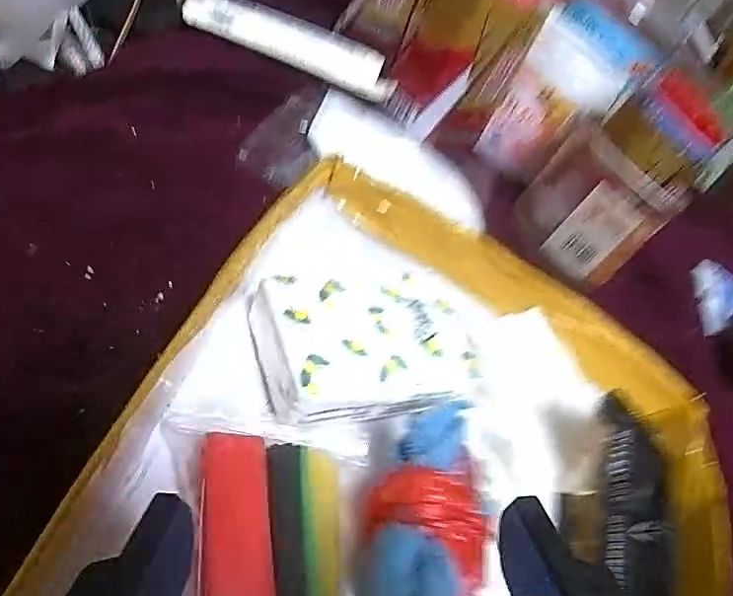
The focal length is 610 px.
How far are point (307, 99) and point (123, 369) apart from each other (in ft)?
0.695

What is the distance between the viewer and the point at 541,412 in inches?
9.70

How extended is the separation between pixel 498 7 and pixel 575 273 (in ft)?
0.556

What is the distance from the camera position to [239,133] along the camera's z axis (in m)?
0.291

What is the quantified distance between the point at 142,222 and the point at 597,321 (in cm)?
20.6

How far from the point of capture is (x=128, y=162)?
24.3cm

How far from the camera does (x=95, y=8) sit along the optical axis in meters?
0.788

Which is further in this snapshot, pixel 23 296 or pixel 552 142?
pixel 552 142

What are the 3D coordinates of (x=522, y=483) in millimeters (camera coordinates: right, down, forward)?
(61, 71, 222)

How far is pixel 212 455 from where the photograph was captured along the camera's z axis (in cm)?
16.6

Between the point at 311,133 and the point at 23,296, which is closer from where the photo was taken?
the point at 23,296

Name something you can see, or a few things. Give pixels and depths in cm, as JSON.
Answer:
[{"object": "lemon-print pack", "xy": [366, 347], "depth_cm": 20.3}, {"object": "yellow-rimmed tray", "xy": [635, 354], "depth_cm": 27.5}]

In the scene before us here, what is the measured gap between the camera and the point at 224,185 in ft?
0.869

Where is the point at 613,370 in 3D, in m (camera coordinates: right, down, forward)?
(0.121, 0.034, 0.278)

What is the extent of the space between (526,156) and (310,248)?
22.6 centimetres

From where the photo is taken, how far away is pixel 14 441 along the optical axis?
0.152 meters

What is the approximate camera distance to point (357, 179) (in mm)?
254

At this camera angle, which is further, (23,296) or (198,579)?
(23,296)
